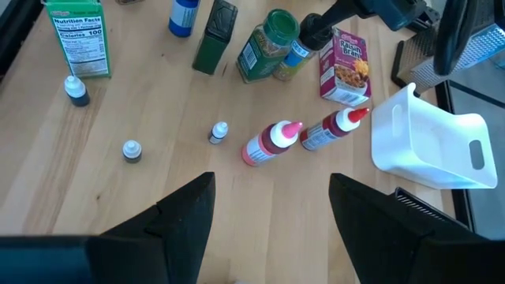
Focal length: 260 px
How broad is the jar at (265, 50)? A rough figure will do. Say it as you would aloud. Five centimetres.
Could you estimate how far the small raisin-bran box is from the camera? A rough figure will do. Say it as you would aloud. Forty-one centimetres.
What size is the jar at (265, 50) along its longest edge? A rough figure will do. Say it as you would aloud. Eleven centimetres.
